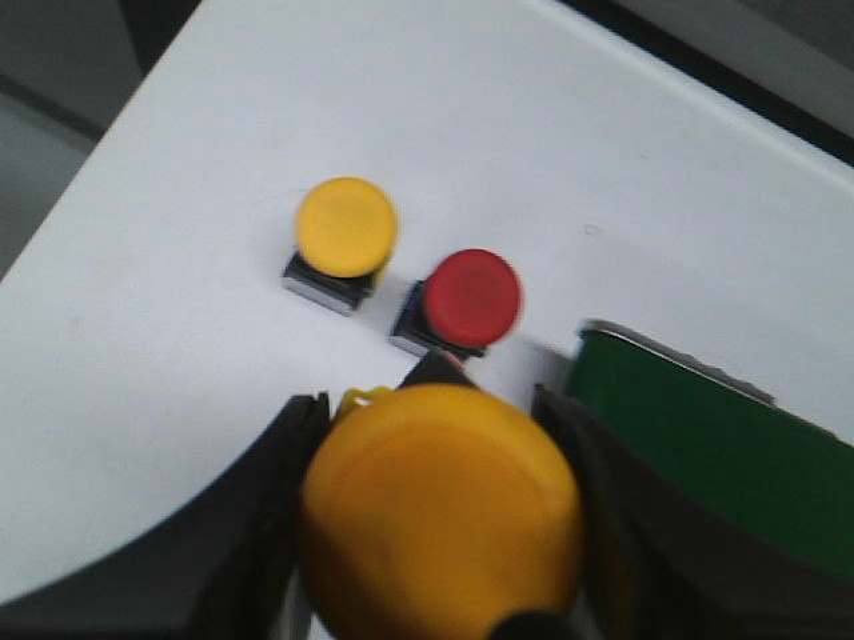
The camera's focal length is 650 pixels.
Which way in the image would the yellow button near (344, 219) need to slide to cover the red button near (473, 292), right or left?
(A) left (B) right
(B) right

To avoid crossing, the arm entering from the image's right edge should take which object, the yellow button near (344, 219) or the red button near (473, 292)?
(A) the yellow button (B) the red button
(B) the red button

